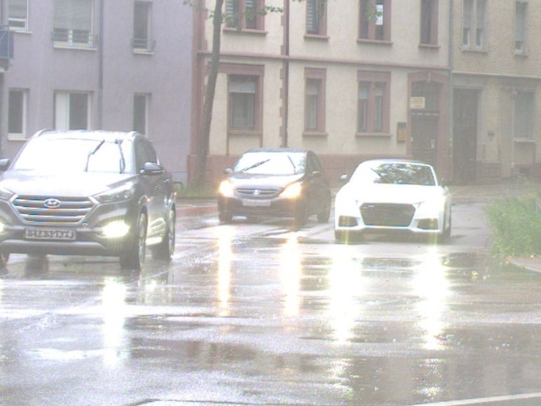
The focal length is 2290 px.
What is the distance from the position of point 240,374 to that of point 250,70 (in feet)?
200

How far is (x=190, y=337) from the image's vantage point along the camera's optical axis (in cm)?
1643

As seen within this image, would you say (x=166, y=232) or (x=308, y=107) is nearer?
(x=166, y=232)

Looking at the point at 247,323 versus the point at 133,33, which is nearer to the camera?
the point at 247,323

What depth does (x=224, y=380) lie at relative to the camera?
13.5 m

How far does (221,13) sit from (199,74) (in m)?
2.22

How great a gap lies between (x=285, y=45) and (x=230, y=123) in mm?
8891

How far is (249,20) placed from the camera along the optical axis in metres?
68.0

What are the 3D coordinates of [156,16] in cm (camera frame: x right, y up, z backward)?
(-349, 569, -7050)

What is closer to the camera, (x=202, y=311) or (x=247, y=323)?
(x=247, y=323)

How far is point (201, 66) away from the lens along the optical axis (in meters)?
72.5

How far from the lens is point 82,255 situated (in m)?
26.5

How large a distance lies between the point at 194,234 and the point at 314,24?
48.2 meters

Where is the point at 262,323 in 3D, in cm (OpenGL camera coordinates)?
(-6, -92, -1758)

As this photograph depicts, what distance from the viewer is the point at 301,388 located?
1335cm

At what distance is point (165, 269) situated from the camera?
27.1 m

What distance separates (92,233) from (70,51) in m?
41.1

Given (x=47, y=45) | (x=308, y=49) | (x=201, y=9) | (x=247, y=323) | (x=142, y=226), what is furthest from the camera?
(x=308, y=49)

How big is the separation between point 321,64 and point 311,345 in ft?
206

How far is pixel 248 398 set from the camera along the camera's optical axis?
12.6 m

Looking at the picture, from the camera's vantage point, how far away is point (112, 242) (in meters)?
26.4

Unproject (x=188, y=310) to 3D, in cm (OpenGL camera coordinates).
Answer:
(-67, -87, -1870)

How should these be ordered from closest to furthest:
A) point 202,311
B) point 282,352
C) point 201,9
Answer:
1. point 282,352
2. point 202,311
3. point 201,9
